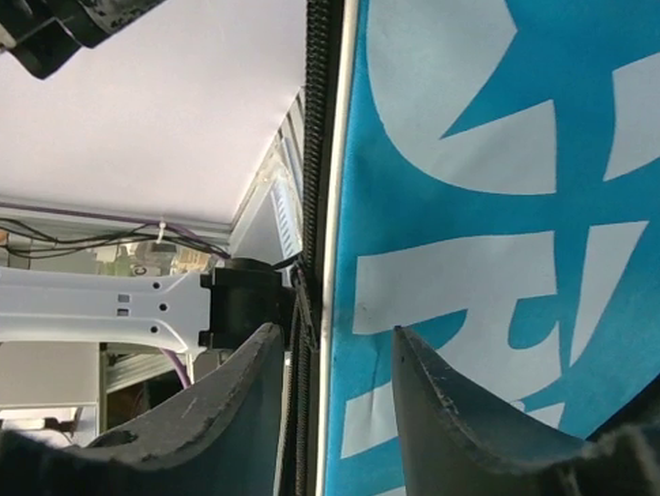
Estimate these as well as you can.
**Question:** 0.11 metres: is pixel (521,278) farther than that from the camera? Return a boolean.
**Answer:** true

